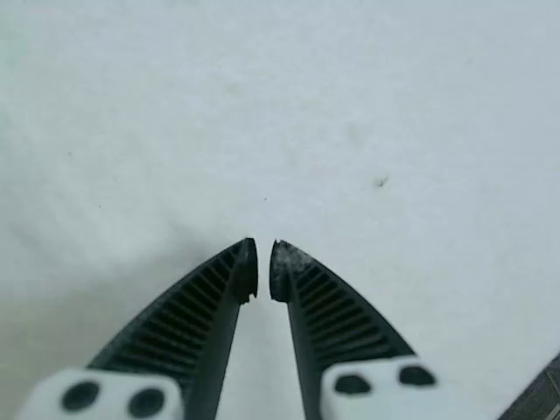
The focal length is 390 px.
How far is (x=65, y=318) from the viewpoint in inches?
5.25

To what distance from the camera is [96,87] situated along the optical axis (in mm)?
140

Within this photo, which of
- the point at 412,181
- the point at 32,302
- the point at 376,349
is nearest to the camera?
the point at 376,349

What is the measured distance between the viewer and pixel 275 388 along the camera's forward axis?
160 millimetres

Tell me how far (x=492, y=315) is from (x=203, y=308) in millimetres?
160

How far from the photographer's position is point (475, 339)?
0.195m

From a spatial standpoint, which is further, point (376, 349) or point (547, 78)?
point (547, 78)

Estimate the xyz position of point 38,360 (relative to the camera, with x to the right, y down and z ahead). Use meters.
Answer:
(-0.081, 0.049, 0.129)

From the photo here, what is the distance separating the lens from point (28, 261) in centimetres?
13.0

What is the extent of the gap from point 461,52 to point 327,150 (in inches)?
3.62

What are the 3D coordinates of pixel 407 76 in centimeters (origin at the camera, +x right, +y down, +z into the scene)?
(5.5, -6.2, 18.5)

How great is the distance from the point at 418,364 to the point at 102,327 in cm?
10.5

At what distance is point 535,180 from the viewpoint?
0.688 feet

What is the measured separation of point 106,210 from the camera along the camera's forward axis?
0.457 ft

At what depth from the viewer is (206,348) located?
0.091 m

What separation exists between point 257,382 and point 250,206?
0.231 ft

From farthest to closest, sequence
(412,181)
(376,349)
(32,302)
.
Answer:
1. (412,181)
2. (32,302)
3. (376,349)

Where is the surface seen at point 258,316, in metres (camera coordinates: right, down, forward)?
(-0.012, 0.043, 0.159)

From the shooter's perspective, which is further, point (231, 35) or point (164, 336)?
point (231, 35)

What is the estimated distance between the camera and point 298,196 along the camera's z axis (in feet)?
0.536

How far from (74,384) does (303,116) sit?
0.126 meters

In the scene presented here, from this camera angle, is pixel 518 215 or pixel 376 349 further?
pixel 518 215

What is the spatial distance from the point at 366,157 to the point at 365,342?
103 millimetres
